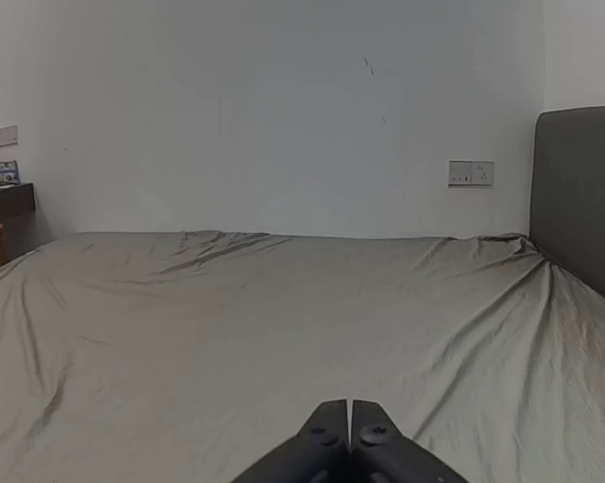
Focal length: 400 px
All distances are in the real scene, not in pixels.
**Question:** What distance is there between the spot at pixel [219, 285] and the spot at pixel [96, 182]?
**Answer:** 981 mm

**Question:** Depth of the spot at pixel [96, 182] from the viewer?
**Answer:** 1630 mm

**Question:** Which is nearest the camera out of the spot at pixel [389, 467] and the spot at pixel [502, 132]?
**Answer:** the spot at pixel [389, 467]

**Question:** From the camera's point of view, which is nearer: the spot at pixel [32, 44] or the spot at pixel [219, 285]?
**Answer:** the spot at pixel [219, 285]

